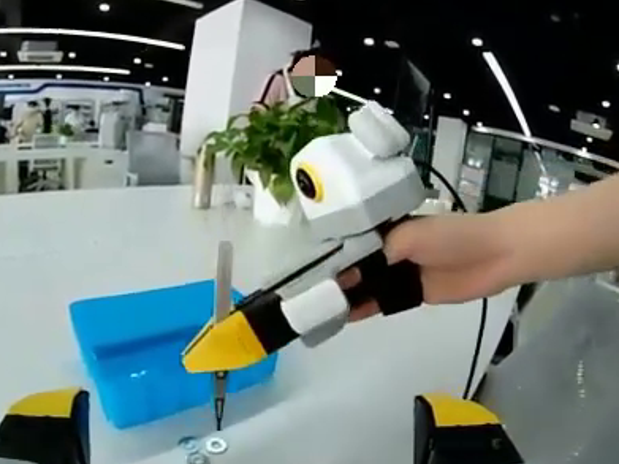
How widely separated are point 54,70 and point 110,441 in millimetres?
5579

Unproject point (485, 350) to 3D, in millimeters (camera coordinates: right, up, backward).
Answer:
(244, -156, -389)

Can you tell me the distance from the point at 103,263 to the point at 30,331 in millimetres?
211

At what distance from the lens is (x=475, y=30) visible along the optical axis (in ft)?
8.835

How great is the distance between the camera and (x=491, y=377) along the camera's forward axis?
12.78 inches

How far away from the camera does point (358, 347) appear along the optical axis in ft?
1.209

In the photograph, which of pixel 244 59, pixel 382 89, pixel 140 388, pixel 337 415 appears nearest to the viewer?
pixel 140 388

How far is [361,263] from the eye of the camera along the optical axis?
19.0cm

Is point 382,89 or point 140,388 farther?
point 382,89

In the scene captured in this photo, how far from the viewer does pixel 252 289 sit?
47.1 centimetres

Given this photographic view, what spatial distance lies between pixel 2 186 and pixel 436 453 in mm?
3219

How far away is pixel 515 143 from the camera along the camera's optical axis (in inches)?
189.53

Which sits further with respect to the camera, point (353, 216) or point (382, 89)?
point (382, 89)

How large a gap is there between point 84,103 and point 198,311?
5125 millimetres

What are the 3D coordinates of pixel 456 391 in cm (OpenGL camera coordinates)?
(16.3, -16.6, -30.3)

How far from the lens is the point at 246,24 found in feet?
8.804

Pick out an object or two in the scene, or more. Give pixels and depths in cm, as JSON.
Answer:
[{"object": "tweezers", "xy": [224, 281], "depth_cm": 18.9}, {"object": "blue container", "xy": [132, 390], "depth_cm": 18.0}]

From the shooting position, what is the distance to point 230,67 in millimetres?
2768
